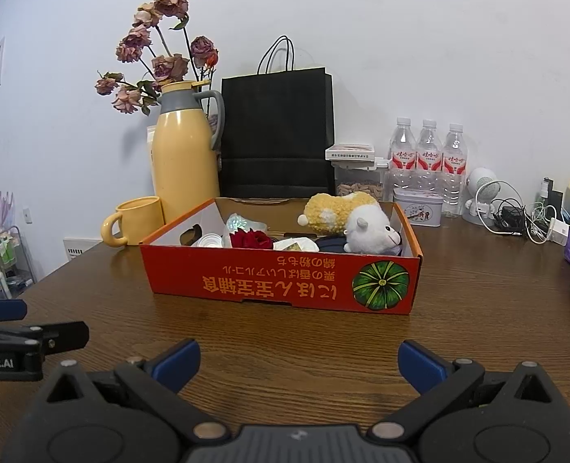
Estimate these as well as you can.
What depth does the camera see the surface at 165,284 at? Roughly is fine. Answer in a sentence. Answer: The surface at 165,284 appears at a camera distance of 359 mm.
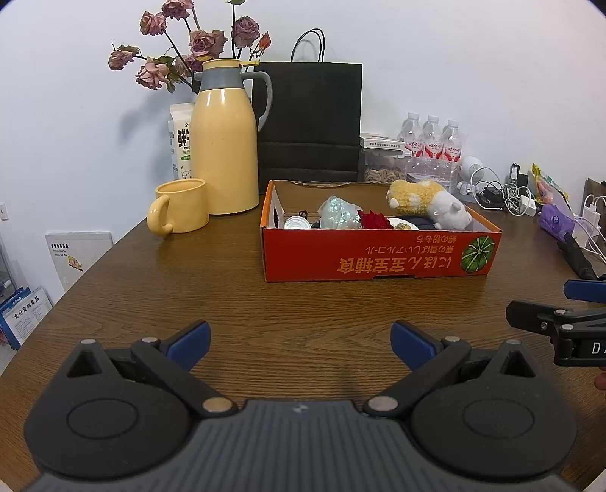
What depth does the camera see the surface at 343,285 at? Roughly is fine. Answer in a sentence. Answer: The surface at 343,285 appears at a camera distance of 334 mm.
